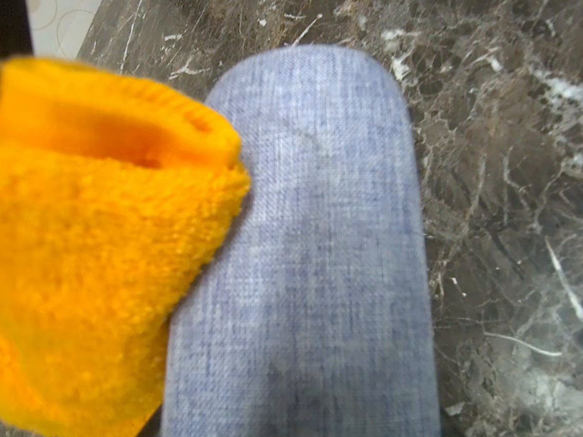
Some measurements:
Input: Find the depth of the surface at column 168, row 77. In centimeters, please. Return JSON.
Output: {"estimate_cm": 39}
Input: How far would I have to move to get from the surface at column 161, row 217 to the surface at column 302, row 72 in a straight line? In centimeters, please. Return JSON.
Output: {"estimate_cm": 5}
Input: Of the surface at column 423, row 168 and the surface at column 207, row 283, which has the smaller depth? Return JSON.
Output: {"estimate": "surface at column 207, row 283"}
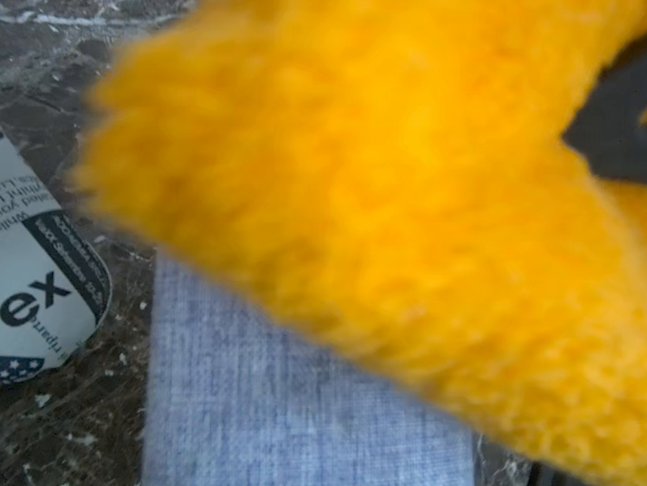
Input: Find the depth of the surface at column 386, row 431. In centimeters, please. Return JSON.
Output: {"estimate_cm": 7}
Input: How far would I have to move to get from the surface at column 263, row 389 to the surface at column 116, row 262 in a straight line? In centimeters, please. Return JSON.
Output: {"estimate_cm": 15}
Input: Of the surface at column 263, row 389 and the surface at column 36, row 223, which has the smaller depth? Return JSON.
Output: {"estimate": "surface at column 263, row 389"}
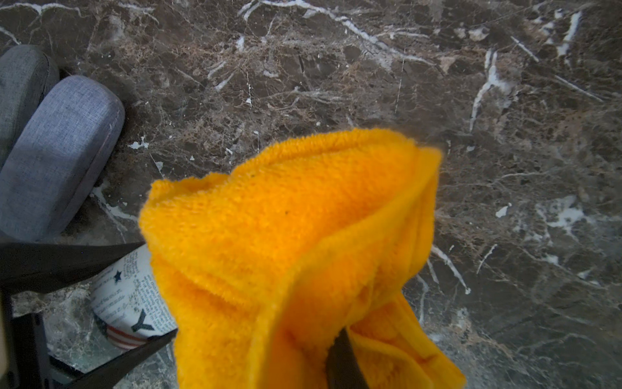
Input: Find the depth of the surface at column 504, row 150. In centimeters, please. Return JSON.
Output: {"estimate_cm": 18}
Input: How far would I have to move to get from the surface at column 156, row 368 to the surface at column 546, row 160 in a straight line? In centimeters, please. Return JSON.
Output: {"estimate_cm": 39}
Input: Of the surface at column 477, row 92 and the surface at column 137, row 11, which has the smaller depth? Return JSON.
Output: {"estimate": "surface at column 477, row 92"}
